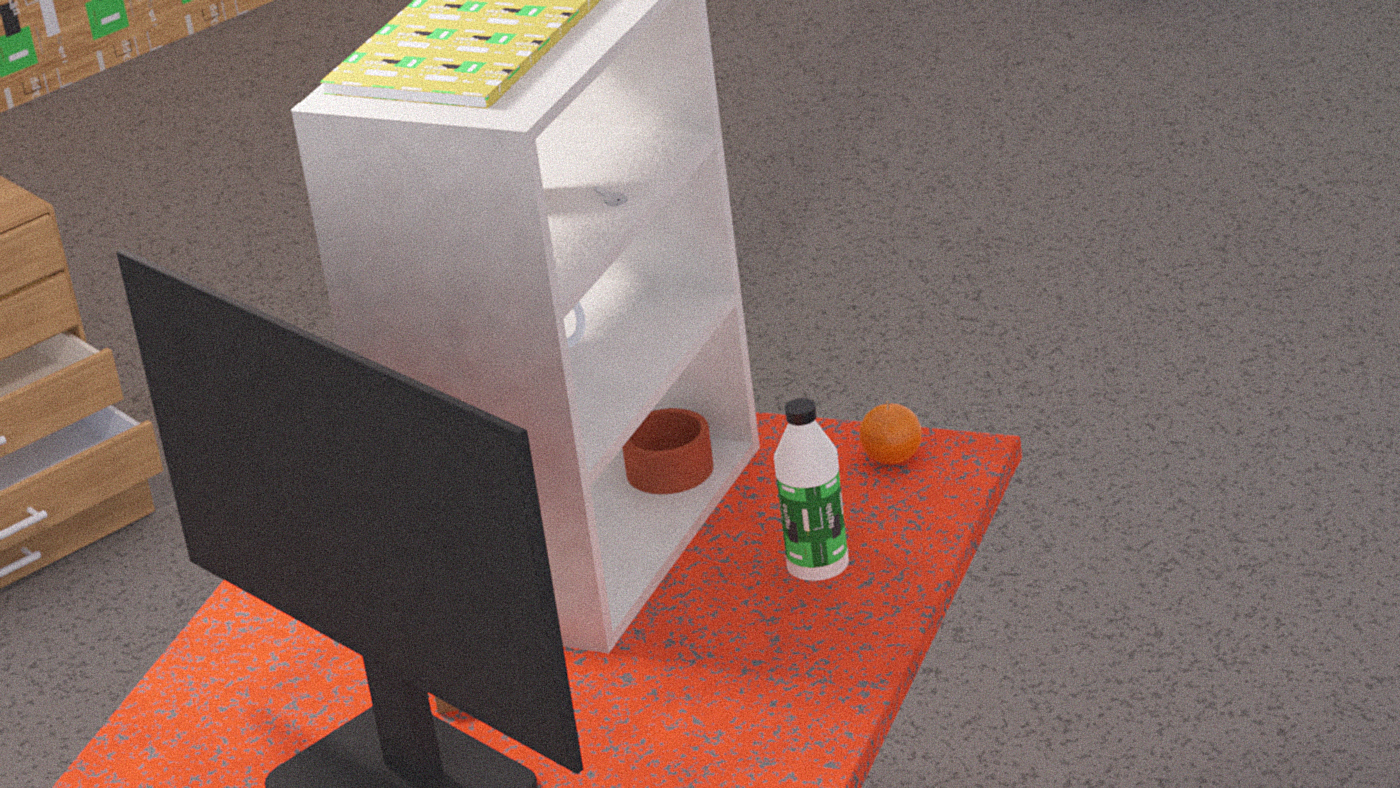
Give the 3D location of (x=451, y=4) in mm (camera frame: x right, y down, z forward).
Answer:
(-235, -368, 2868)

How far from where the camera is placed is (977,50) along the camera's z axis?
583.7cm

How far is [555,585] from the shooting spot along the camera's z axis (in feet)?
9.523

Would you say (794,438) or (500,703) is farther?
(794,438)

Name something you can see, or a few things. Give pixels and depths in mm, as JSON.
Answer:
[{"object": "key", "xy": [611, 197], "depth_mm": 2907}, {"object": "bottle", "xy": [810, 496], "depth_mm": 2937}]

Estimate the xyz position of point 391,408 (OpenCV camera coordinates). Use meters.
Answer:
(-0.252, 0.012, 2.479)

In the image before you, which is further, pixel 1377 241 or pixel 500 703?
pixel 1377 241

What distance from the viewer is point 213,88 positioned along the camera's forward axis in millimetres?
6093

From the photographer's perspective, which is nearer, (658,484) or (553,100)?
(553,100)

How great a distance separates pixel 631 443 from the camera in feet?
10.263

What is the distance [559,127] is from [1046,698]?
134.3cm

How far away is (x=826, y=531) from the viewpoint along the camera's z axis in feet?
9.715

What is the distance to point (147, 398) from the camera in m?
5.034

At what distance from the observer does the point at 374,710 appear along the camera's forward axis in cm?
275.9

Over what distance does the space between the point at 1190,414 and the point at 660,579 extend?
5.898 feet

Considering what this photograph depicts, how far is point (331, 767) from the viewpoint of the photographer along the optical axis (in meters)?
2.797

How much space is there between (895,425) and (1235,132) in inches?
97.21

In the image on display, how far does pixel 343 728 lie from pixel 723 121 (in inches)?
117.64
